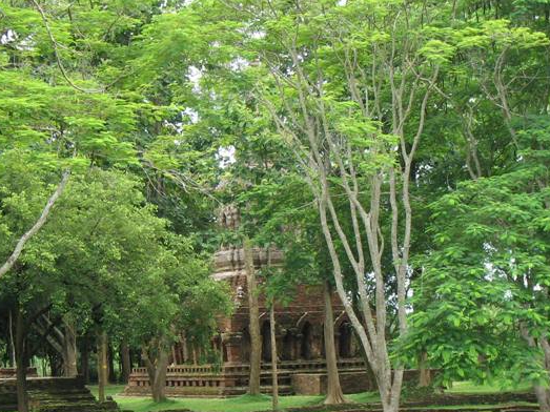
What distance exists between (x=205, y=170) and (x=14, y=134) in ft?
32.2

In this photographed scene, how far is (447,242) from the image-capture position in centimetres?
1883

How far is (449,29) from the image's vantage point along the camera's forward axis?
18052 mm

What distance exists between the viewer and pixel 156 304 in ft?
79.8

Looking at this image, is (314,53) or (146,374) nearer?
(314,53)

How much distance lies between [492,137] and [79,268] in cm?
993

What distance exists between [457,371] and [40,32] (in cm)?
849

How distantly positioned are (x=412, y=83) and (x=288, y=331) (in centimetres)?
2043

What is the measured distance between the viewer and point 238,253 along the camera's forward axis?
3889cm

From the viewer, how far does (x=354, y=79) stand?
1909 centimetres

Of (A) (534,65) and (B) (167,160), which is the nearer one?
(B) (167,160)

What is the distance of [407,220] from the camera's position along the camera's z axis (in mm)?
19129

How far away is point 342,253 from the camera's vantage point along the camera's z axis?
24853 millimetres

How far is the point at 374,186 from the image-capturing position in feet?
61.8

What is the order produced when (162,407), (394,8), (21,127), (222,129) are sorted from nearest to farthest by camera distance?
(21,127) → (394,8) → (222,129) → (162,407)

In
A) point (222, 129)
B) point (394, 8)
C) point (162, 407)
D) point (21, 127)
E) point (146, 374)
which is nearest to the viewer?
point (21, 127)

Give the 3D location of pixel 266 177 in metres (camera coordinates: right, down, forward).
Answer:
(-0.21, -0.72, 25.03)

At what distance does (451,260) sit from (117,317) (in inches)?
378

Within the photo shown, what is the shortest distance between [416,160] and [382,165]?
914cm

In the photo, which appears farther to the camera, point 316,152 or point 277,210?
point 277,210

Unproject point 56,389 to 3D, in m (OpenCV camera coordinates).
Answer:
(-7.75, 6.50, 35.75)

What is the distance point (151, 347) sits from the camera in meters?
31.1

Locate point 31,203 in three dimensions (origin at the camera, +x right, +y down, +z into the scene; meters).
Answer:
(-5.32, -0.06, 22.05)
